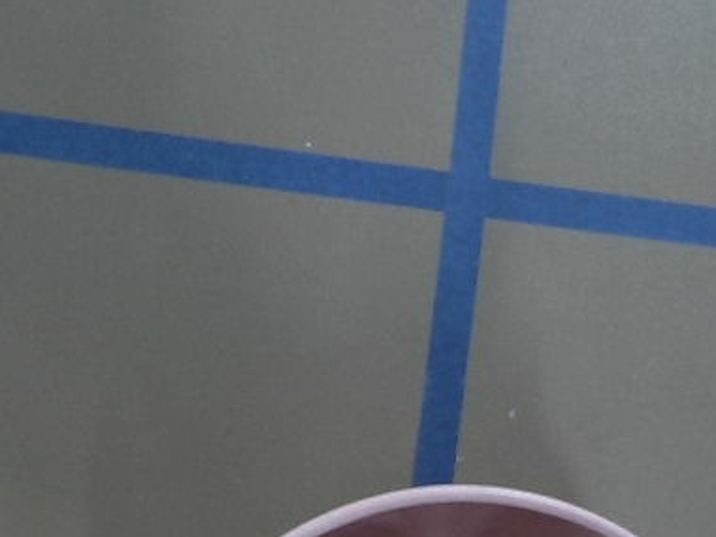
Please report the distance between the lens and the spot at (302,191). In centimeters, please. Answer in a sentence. Looking through the camera, the spot at (302,191) is about 21.5 cm away.
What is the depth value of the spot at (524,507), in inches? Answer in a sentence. Looking through the camera, the spot at (524,507) is about 6.7 in away.
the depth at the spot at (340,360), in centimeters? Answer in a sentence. From the viewpoint of this photo, the spot at (340,360) is 21.1 cm away.
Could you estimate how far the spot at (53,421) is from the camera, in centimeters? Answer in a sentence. From where the picture was taken, the spot at (53,421) is about 20.9 cm away.
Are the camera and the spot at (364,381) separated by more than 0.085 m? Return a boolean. true
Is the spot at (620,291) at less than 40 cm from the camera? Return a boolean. true
